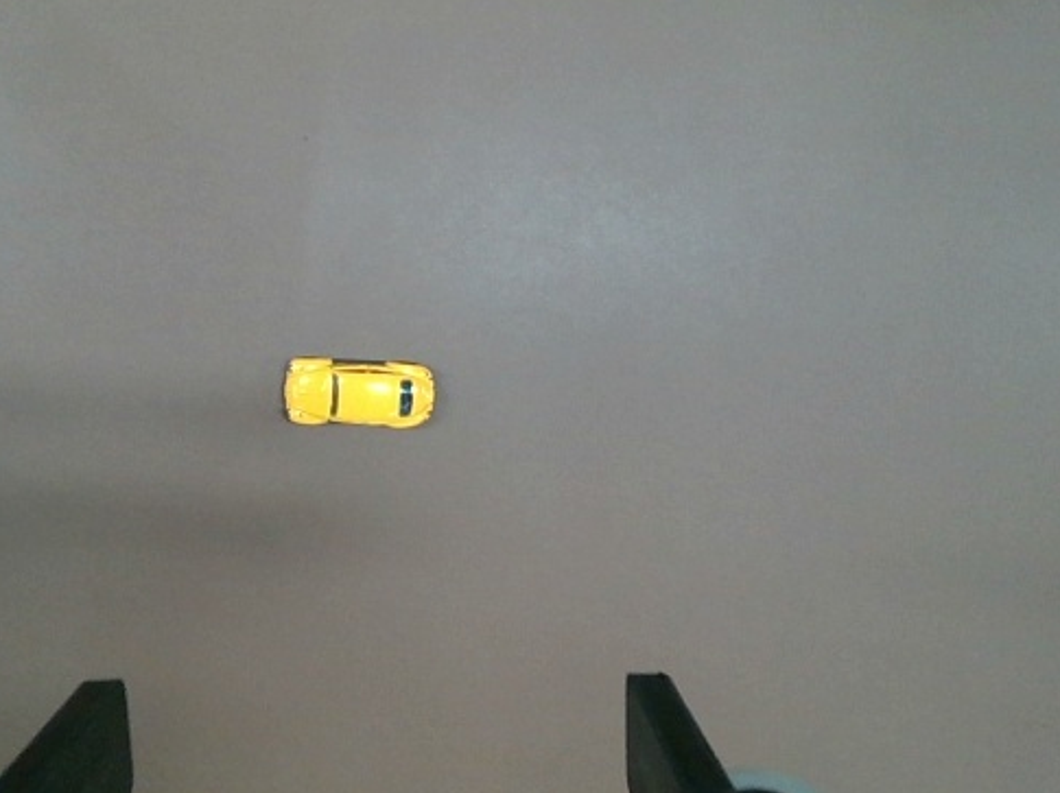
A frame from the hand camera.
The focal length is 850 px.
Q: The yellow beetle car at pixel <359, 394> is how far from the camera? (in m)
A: 0.579 meters.
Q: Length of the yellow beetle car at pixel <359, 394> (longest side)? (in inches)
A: I'd put the yellow beetle car at pixel <359, 394> at 4.2 inches.
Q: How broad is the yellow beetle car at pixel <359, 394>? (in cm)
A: roughly 4.4 centimeters
